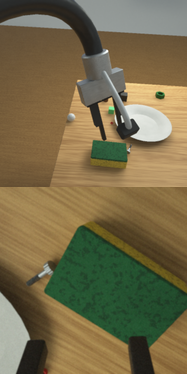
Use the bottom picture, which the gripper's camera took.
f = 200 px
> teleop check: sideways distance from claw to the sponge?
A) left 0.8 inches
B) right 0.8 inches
B)
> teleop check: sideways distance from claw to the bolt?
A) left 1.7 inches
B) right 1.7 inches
A)
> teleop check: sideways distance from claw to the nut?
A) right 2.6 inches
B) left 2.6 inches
B)
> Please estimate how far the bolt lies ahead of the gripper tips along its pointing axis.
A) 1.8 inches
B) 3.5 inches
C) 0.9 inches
B)
